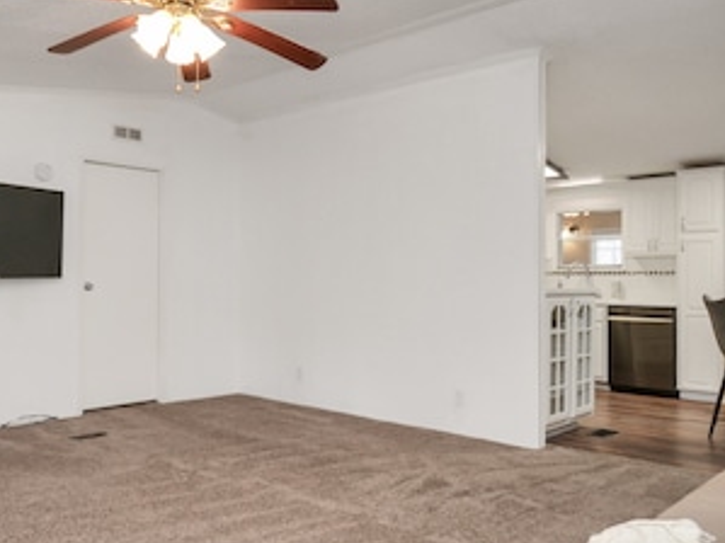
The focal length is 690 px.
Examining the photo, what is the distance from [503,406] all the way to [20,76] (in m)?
3.99

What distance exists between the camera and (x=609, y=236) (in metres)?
7.74

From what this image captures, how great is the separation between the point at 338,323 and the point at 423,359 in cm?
89

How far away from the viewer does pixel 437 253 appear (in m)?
5.04

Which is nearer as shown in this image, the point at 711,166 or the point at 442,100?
the point at 442,100

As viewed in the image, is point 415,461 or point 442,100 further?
point 442,100

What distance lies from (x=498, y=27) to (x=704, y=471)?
2829mm

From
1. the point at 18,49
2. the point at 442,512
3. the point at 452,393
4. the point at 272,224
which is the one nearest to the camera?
the point at 442,512

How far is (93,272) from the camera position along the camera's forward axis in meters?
5.51

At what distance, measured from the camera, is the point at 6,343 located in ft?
16.1

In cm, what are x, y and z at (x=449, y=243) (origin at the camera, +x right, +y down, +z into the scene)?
(61, -19, 496)

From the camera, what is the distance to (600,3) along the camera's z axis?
3790 mm

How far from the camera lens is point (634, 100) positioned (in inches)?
209

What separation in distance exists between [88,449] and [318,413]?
1.88 metres

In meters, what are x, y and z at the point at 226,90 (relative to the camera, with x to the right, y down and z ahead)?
(-1.13, -1.48, 5.64)

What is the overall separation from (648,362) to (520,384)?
9.38 ft

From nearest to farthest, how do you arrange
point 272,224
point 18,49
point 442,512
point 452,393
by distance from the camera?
1. point 442,512
2. point 18,49
3. point 452,393
4. point 272,224

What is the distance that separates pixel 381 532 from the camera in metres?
2.99

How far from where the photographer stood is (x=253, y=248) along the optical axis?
645 centimetres

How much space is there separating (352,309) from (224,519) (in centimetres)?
267

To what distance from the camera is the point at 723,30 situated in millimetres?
4052

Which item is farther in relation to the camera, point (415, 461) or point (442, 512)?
point (415, 461)

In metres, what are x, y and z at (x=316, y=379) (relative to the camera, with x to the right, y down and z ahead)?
(-0.40, 0.92, 5.84)
